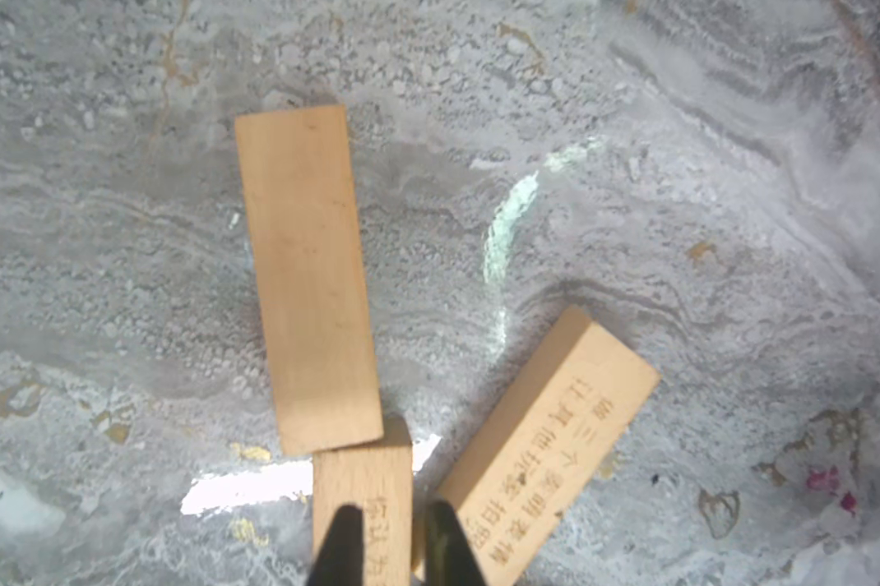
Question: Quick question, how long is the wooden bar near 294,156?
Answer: It comes to about 7.4cm.

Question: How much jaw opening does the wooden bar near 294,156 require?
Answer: About 2.4cm, judging by the image.

